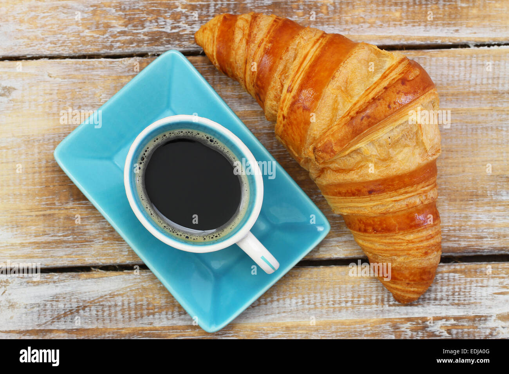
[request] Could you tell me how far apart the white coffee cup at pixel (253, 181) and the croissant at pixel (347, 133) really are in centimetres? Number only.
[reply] 4.7
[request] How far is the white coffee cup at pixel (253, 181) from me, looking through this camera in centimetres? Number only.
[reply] 22.8
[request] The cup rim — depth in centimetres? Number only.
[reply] 22.4
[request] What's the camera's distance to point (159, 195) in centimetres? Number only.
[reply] 23.9
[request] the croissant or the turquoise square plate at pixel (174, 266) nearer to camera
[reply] croissant
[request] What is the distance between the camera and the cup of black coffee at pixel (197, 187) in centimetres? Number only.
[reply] 24.2
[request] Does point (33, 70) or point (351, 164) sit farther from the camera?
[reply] point (33, 70)
